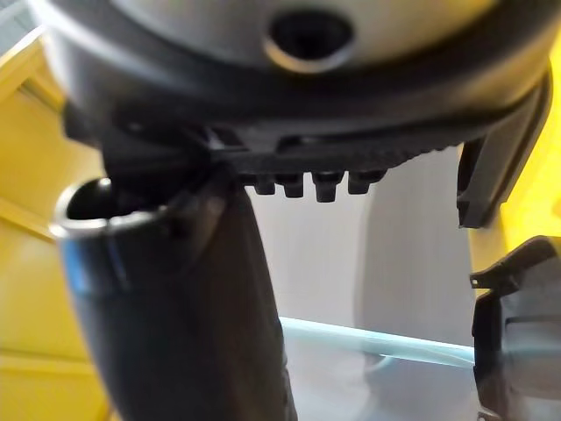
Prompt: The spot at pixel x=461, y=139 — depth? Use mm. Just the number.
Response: 66

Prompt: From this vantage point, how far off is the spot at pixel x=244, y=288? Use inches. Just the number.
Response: 2.6

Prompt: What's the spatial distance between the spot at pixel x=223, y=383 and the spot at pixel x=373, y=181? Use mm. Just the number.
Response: 84

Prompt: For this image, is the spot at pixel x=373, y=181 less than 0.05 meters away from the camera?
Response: No

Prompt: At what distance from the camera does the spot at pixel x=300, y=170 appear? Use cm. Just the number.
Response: 7.6

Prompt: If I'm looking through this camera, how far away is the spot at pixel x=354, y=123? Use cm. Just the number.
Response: 6.0

